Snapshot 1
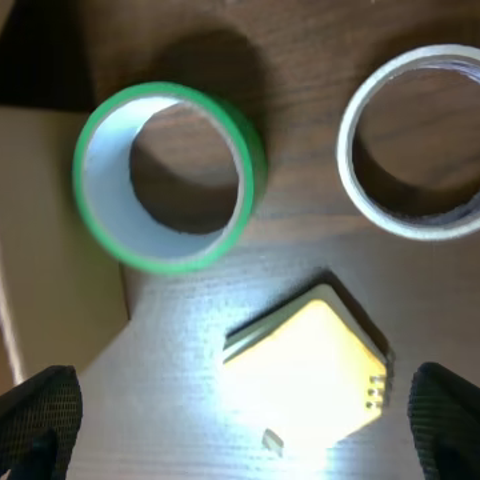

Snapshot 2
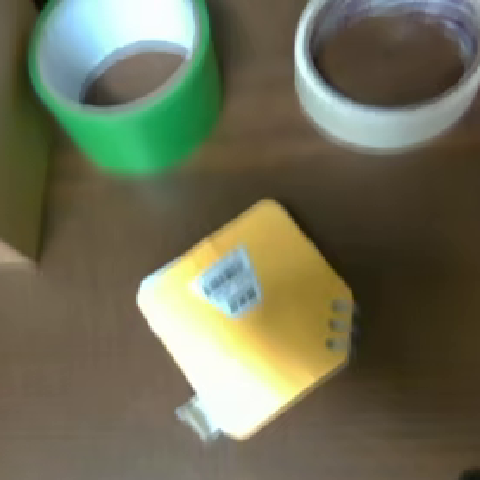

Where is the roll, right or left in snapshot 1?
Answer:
right
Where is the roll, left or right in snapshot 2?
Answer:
left
